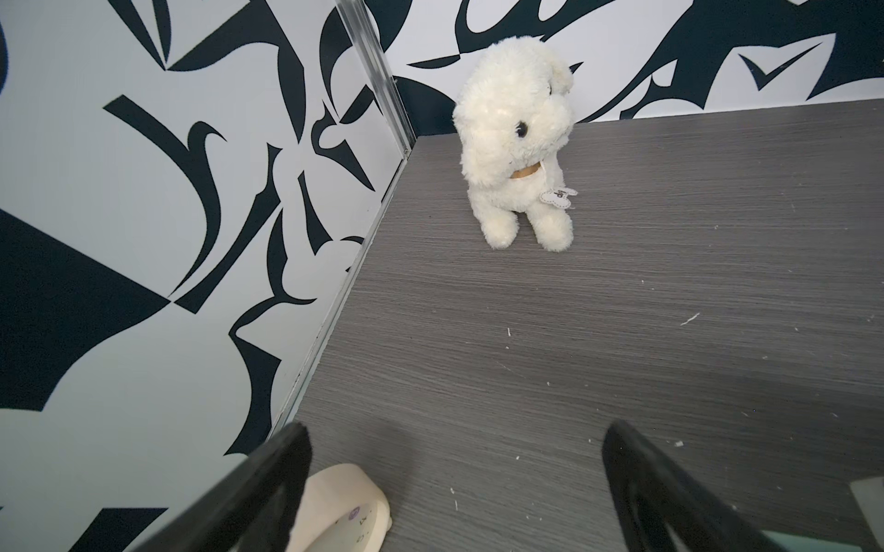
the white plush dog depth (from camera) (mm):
292
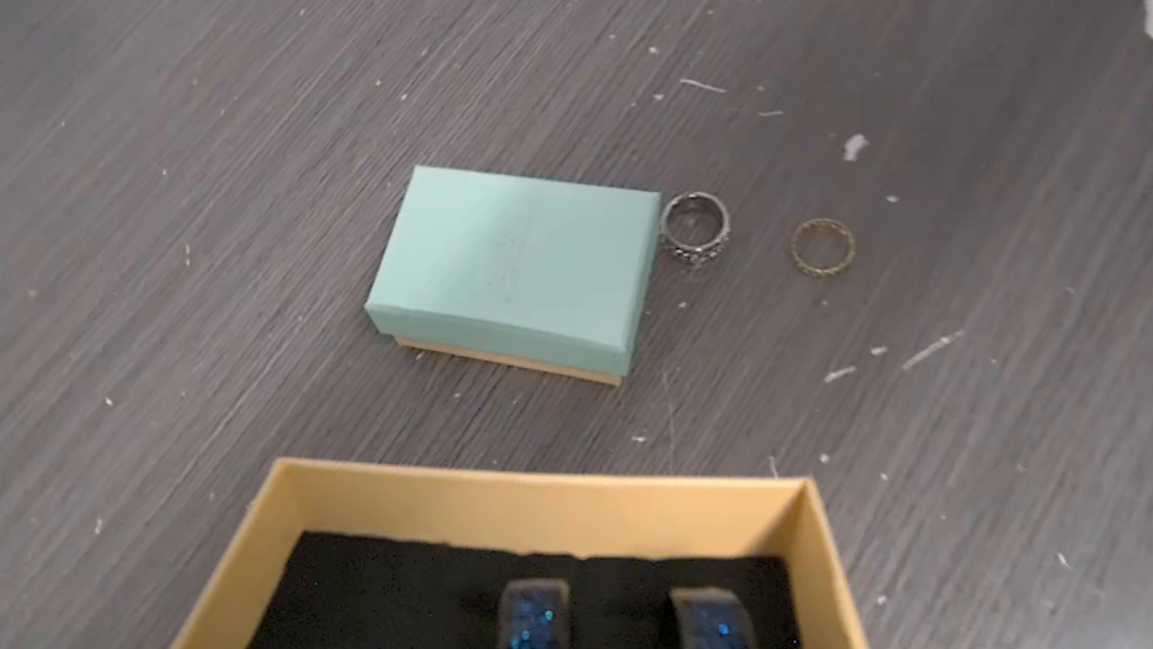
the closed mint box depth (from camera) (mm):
226
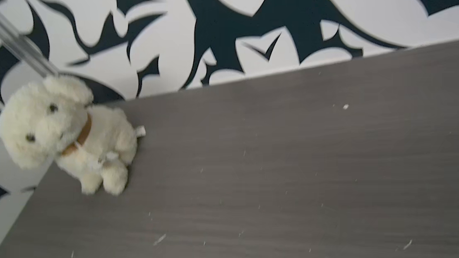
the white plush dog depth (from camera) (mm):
442
